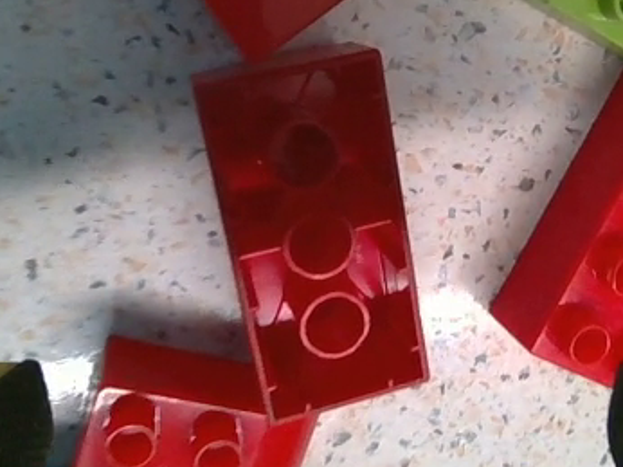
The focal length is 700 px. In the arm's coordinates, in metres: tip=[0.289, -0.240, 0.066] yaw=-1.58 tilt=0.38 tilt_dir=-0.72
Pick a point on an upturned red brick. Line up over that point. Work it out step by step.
Upturned red brick: pixel (312, 235)
Where the gripper would land: (283, 299)
Gap right in the image ≈ 0.005 m
Gap up in the image ≈ 0.012 m
Image right, in the arm's axes = (cos(yaw), sin(yaw)) = (cos(-1.58), sin(-1.58)) = (-0.009, -1.000)
Image up, in the arm's axes = (-sin(yaw), cos(yaw)) = (1.000, -0.009)
Move = gap right × image right + gap up × image up = 0.005 × (-0.009, -1.000) + 0.012 × (1.000, -0.009) = (0.012, -0.005) m
New position = tip + move = (0.289, -0.240) + (0.012, -0.005) = (0.301, -0.245) m
Distance to move = √(0.012² + (-0.005)²) = 0.013 m
Lined up to begin with (within 0.02 m)? 0.013 < 0.02, so yes
